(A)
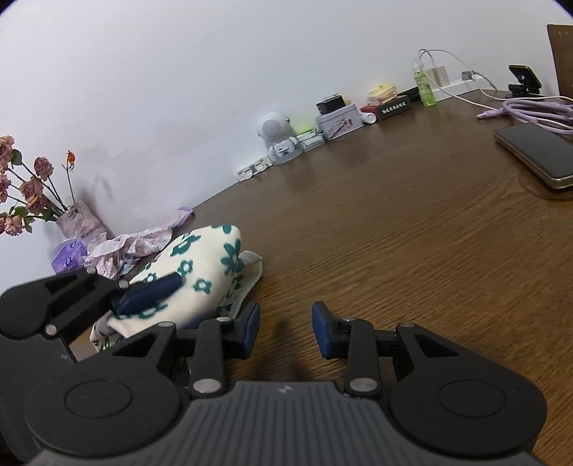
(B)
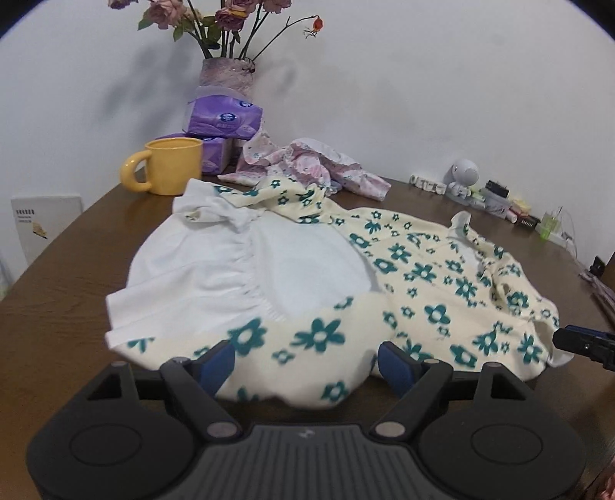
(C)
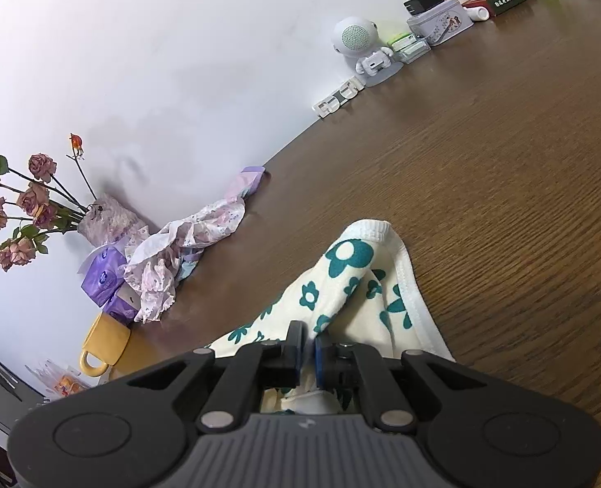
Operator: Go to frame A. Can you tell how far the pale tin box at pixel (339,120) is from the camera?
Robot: From the lens, the pale tin box at pixel (339,120) is about 60.8 centimeters away.
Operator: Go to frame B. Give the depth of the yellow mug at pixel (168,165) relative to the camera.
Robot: Looking through the camera, the yellow mug at pixel (168,165) is about 36.5 centimeters away.
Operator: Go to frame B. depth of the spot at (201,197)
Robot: From where the picture was taken, the spot at (201,197) is about 33.9 centimeters away.
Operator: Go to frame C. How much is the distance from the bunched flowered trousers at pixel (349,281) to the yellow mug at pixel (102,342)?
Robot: distance from the bunched flowered trousers at pixel (349,281) to the yellow mug at pixel (102,342) is roughly 58.1 centimeters
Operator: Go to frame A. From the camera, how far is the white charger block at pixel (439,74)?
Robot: The estimated depth of the white charger block at pixel (439,74) from the camera is 49.4 centimeters.
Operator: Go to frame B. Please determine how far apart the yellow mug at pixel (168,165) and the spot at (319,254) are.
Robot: Between the yellow mug at pixel (168,165) and the spot at (319,254), the distance is 26.5 centimeters.
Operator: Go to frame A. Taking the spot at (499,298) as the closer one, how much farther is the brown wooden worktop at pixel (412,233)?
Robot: The difference in camera distance, the brown wooden worktop at pixel (412,233) minus the spot at (499,298), is 9.0 centimeters.
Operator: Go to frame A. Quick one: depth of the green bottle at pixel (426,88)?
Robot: The range from the camera to the green bottle at pixel (426,88) is 50.7 centimeters.
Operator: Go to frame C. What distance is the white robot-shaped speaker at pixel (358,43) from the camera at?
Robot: Relative to the camera, the white robot-shaped speaker at pixel (358,43) sits at a depth of 44.2 centimeters.
